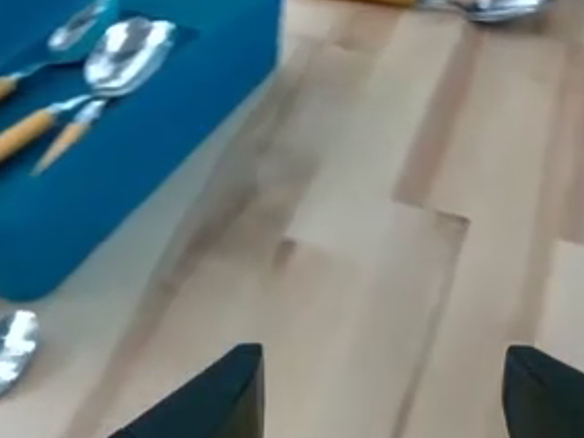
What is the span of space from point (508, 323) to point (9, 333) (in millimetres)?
223

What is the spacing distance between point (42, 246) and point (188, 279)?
0.223 ft

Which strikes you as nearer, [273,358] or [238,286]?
[273,358]

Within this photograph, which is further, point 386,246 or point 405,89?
point 405,89

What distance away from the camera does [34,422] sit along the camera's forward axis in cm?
28.0

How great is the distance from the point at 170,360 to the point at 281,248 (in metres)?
0.08

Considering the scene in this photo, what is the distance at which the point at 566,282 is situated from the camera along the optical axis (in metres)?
0.31

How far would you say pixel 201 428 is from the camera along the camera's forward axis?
7.4 cm

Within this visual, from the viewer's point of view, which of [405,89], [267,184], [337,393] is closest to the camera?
[337,393]

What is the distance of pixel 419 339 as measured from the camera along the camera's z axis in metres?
0.29

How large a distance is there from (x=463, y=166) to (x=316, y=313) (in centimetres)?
12.7

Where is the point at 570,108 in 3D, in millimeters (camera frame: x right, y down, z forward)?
(169, -66, 399)

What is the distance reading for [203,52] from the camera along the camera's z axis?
14.13 inches

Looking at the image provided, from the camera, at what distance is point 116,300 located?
32.1cm

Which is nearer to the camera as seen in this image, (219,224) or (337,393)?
(337,393)

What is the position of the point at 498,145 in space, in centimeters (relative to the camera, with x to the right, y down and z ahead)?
(11.9, -4.2, 38.1)

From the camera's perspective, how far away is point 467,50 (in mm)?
446

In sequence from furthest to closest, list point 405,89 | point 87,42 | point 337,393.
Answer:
point 87,42 → point 405,89 → point 337,393

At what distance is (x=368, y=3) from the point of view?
0.49 m

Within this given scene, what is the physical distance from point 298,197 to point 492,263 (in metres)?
0.11

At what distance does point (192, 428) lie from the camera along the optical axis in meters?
0.07

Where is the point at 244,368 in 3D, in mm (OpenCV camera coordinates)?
(-7, 21, 94)

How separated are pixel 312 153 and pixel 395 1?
0.560ft
